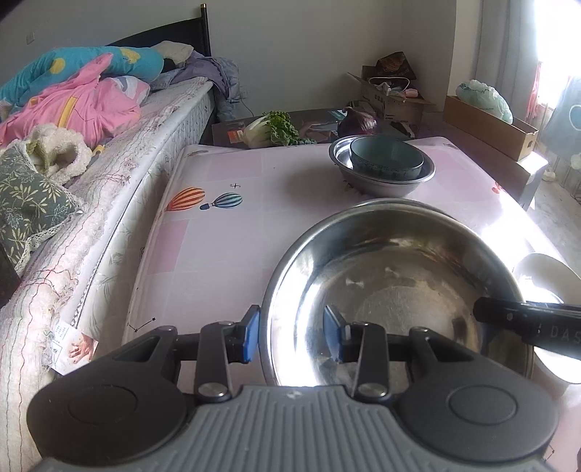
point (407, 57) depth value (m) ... 1.38
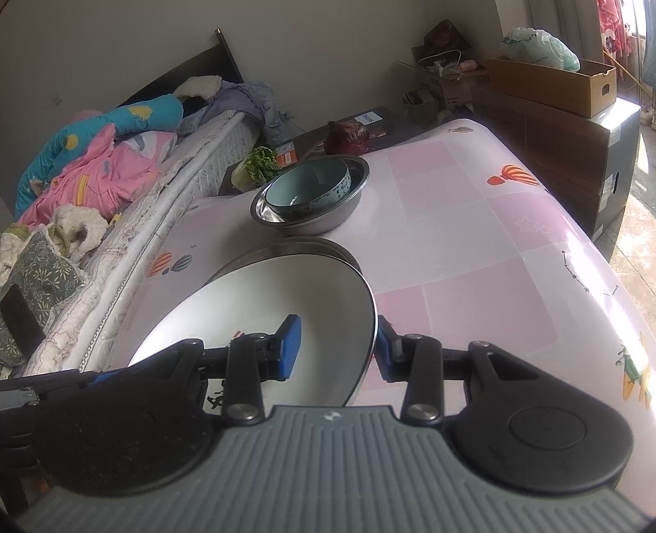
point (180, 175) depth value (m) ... 0.84
